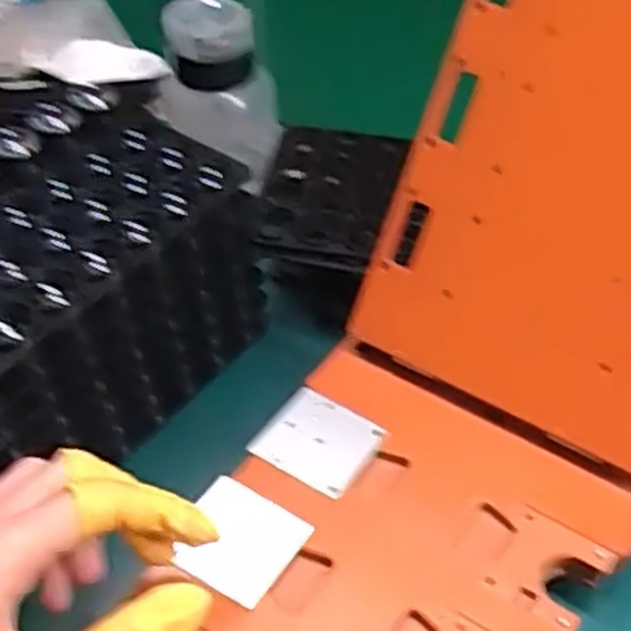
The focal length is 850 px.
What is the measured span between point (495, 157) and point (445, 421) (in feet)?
0.399

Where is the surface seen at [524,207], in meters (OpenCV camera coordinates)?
(0.092, -0.047, 0.373)

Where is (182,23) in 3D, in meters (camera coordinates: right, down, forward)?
(-0.067, -0.151, 0.482)

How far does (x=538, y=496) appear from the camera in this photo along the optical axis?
36.4 cm

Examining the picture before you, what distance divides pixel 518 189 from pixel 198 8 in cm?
21.5

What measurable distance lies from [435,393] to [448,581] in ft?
0.313

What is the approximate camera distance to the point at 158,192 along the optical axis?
40.7cm

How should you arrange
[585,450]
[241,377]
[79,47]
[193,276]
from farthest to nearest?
[79,47]
[241,377]
[193,276]
[585,450]

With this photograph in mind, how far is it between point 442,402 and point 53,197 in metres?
0.196

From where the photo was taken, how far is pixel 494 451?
0.381 m

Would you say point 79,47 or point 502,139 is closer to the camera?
point 502,139

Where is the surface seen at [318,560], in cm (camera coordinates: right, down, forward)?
(0.1, 10.3, 35.2)

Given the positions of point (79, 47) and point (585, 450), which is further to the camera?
point (79, 47)

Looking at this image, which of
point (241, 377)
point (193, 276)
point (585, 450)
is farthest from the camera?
point (241, 377)

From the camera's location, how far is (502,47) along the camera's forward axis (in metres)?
0.373

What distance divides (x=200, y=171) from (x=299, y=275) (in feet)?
0.356

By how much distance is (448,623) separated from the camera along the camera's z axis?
329 millimetres

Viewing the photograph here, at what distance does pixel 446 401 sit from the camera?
1.311 ft

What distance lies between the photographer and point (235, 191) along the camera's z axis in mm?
412

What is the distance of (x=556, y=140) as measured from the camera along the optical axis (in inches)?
14.33

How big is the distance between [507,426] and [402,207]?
0.113 metres

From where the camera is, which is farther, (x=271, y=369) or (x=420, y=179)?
(x=271, y=369)

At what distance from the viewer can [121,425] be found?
1.366 ft
